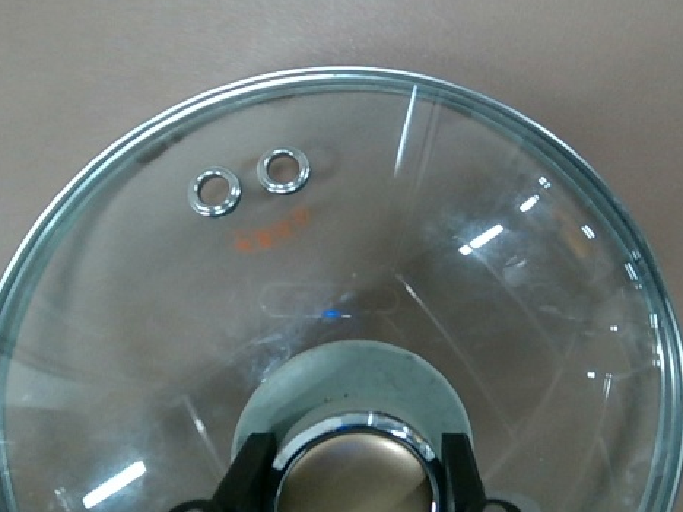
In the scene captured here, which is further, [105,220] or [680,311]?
[680,311]

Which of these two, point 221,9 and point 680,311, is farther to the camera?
point 680,311

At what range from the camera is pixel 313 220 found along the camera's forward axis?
0.19m

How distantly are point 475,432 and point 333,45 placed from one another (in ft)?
0.49

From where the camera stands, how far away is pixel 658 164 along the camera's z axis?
0.20m

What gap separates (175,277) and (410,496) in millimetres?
107

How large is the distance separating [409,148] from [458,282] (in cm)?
5.1

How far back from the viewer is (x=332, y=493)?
136mm

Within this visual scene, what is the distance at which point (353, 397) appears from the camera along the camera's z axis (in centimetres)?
15.4

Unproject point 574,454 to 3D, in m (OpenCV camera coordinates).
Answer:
(0.090, 0.077, 0.212)

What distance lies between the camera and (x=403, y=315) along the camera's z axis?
201mm

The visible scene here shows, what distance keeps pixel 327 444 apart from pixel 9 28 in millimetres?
165

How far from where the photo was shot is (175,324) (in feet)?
0.65

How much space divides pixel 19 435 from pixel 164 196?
3.66 inches

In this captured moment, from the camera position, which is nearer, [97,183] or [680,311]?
[97,183]

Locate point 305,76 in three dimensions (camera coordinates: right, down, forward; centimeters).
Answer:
(-1.1, -5.7, 18.1)

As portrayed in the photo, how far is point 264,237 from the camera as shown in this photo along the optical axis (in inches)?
7.65

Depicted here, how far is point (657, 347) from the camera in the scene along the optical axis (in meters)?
0.20

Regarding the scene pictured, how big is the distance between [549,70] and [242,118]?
10.5 centimetres

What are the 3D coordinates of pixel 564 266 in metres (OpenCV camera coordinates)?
(0.081, 0.004, 0.198)

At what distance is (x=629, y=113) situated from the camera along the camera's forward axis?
191 mm
